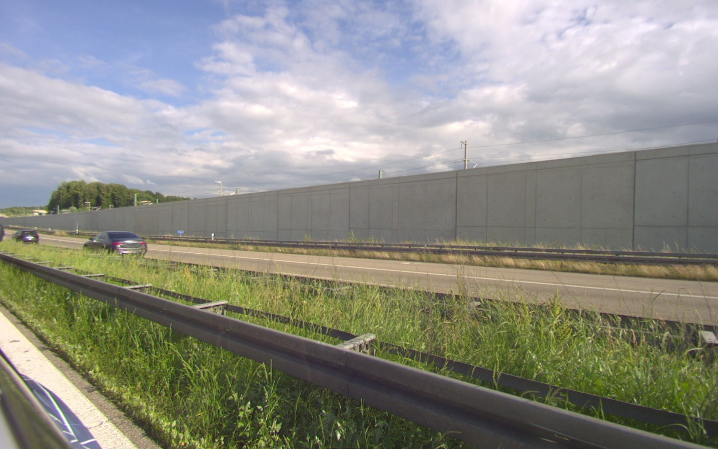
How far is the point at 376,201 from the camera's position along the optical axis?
3065cm

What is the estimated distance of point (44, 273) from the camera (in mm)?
7894

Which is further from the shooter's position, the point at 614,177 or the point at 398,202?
the point at 398,202

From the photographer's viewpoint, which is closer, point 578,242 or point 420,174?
point 578,242

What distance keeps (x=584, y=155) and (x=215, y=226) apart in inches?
1590

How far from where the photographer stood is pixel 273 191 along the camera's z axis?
39.6 meters

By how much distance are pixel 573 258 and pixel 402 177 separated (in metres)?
14.9

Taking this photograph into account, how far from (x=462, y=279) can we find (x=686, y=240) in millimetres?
13920

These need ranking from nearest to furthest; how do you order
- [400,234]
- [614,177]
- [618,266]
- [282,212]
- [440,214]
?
[618,266]
[614,177]
[440,214]
[400,234]
[282,212]

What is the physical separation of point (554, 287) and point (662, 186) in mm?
13270

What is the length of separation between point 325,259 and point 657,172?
1791 cm

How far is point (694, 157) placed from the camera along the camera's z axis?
1810cm

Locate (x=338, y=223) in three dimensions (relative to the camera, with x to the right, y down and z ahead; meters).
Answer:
(-1.34, 0.05, 33.39)

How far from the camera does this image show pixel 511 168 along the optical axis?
23663 millimetres

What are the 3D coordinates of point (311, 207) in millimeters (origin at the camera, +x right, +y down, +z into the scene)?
(-4020, -1428, 35690)

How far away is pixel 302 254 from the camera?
2690 cm

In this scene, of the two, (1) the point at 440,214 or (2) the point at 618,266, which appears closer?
(2) the point at 618,266

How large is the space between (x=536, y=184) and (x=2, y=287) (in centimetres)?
2413

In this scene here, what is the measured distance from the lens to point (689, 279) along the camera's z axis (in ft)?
43.4

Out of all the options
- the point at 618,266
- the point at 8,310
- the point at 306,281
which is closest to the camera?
the point at 8,310

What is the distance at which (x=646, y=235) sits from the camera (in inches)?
757

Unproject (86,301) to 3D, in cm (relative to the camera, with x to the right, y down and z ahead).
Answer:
(-412, 118, 576)

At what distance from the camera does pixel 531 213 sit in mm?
22853
